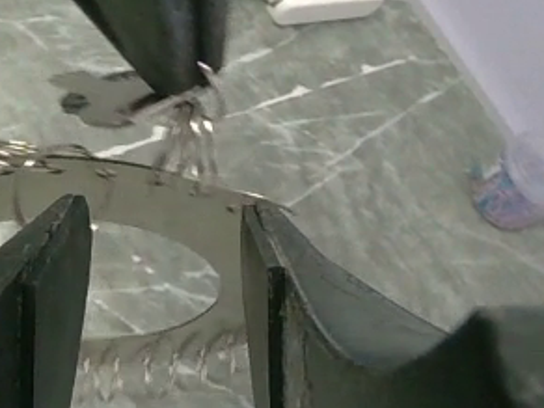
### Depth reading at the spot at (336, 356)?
Roughly 72 mm.

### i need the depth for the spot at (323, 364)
67 mm or so.

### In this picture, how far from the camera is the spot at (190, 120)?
Close to 155 mm.

